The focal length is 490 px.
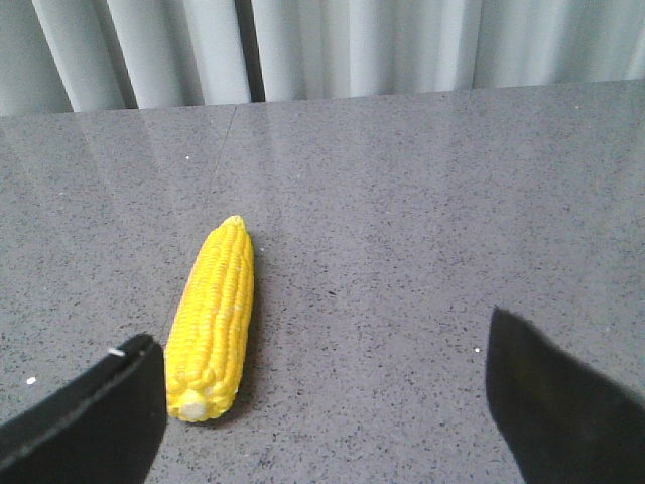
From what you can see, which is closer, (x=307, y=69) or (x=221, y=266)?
(x=221, y=266)

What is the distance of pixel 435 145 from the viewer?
0.54 metres

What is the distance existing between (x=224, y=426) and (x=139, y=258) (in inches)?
7.26

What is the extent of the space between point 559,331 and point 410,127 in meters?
0.31

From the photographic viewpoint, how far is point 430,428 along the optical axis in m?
0.29

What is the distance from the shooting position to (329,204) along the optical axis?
1.548 ft

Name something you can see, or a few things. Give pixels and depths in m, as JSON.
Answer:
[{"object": "corn", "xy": [213, 318], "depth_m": 0.303}]

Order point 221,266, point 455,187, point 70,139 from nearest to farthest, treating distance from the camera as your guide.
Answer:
point 221,266 → point 455,187 → point 70,139

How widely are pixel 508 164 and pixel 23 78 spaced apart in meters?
0.62

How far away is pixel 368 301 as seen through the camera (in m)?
0.37

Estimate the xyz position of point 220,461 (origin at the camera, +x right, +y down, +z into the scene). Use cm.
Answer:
(-5.6, 13.1, 28.4)

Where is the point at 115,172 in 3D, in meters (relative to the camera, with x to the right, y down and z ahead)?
(-0.221, -0.062, 0.542)

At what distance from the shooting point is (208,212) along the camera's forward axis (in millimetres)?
474

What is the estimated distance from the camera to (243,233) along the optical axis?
38.9 cm

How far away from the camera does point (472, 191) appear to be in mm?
474

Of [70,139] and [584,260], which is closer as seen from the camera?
[584,260]

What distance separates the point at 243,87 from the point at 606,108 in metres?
0.45

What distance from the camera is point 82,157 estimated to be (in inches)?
22.56
